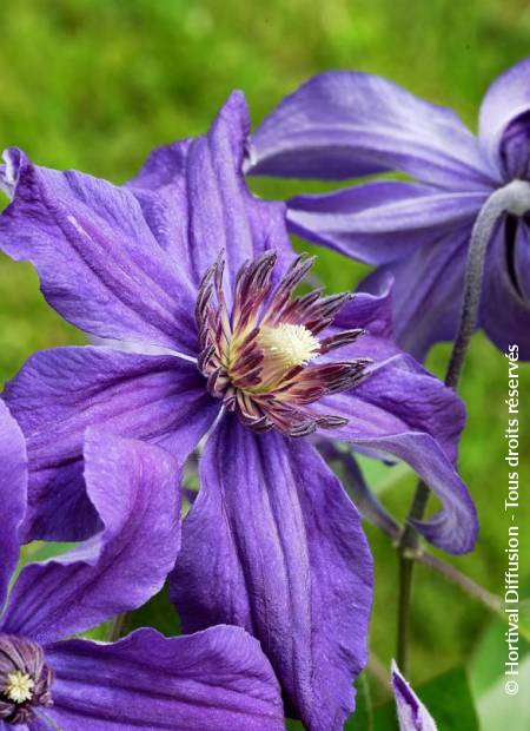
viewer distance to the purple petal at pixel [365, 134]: 278 millimeters
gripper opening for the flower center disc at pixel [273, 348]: 25 millimeters
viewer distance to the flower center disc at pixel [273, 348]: 239 millimeters
